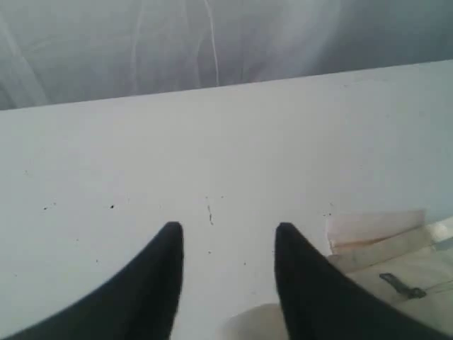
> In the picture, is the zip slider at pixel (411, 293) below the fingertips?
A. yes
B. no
A
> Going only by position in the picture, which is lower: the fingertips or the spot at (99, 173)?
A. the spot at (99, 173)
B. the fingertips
B
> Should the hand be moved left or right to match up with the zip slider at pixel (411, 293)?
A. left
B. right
B
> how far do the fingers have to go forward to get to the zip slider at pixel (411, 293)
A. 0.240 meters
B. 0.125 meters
B
